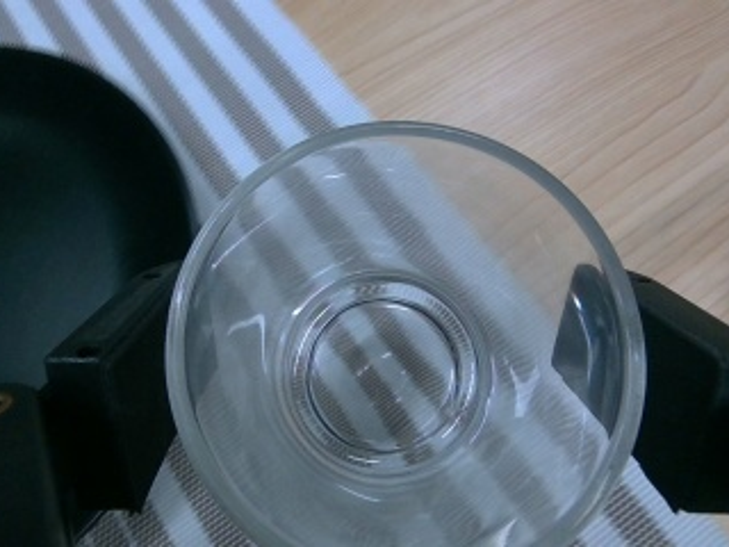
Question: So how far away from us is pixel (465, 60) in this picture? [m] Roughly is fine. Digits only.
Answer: 0.21

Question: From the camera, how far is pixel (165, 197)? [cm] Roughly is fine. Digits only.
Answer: 18

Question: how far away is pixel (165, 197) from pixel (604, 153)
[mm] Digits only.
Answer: 171

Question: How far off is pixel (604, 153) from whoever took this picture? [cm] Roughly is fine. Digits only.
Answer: 20

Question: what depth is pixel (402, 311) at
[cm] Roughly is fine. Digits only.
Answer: 17

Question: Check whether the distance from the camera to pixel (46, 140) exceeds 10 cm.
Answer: Yes

